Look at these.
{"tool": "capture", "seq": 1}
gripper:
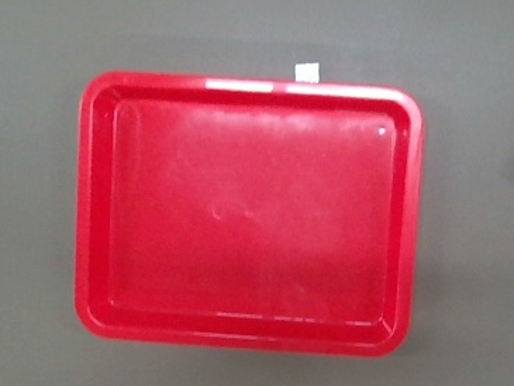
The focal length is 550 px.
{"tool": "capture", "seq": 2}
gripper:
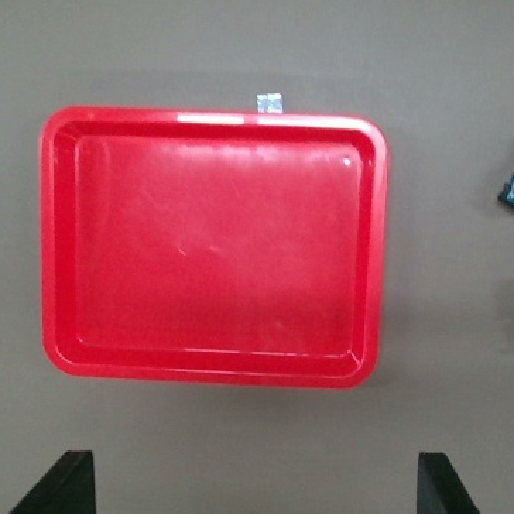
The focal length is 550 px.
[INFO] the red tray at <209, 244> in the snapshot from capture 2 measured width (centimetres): 33.6
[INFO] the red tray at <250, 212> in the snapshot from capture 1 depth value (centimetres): 56.2
